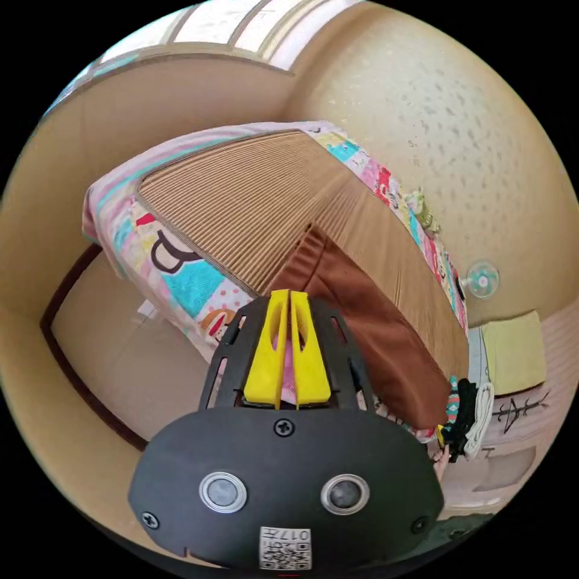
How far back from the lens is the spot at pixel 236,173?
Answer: 0.386 m
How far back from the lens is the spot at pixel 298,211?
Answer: 0.439 m
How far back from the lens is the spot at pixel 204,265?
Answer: 0.280 m
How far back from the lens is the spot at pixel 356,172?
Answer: 0.804 m
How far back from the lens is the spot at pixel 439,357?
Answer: 0.673 m
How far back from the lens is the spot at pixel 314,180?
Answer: 0.542 m
